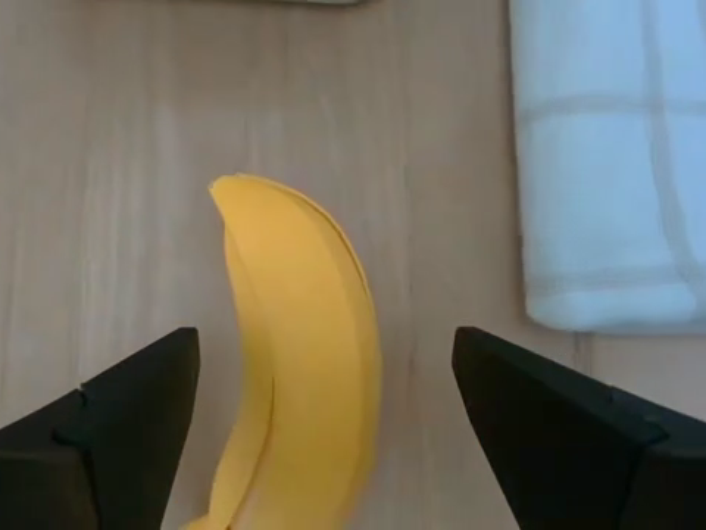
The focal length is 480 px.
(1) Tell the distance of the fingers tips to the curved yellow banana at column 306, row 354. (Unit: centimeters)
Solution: Roughly 0.6 cm.
